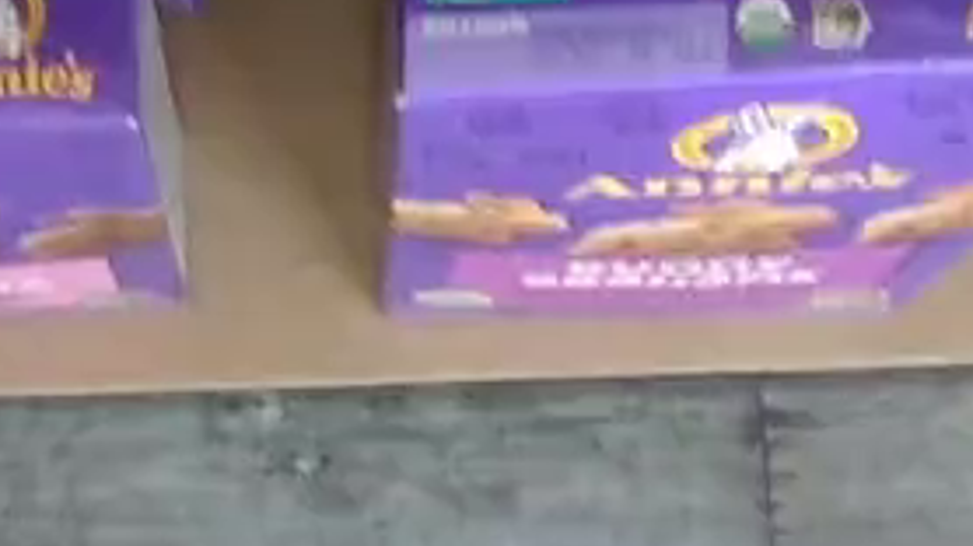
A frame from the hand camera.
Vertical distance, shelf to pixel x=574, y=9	7.9in.
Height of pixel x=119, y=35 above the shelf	7.9in.
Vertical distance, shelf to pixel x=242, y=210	0.0in.
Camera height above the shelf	22.0in.
